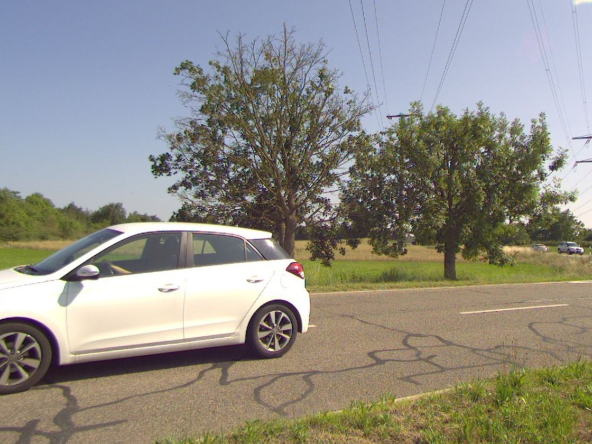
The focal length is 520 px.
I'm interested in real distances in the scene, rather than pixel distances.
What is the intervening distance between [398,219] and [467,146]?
5.67m

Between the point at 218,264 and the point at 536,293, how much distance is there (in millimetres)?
8566

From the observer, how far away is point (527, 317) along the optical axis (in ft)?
27.9

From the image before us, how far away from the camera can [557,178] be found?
1711 centimetres

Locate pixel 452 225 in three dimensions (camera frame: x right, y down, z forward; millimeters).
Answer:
(5729, 132, 18797)

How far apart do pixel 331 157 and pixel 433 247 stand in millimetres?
4663

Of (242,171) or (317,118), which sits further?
(242,171)

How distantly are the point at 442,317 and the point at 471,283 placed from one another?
18.5ft

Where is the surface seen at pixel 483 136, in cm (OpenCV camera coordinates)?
(594, -259, 1618)

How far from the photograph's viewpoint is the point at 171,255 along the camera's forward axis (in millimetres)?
5595

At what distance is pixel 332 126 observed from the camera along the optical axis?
47.4 ft

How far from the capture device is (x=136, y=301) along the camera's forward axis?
5.13m

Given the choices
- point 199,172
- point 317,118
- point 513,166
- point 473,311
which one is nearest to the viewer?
point 473,311

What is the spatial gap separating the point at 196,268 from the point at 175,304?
0.42 meters

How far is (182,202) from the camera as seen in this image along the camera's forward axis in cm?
1463

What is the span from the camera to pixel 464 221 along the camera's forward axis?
53.1 ft

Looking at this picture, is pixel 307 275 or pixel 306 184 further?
pixel 306 184

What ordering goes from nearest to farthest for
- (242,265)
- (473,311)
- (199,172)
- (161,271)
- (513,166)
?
(161,271), (242,265), (473,311), (199,172), (513,166)

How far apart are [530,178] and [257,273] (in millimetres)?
14925

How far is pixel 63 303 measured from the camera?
484cm

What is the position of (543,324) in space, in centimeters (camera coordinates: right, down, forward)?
(379, 150, 776)

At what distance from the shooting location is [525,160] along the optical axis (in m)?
16.8

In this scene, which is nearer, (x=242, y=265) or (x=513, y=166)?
(x=242, y=265)
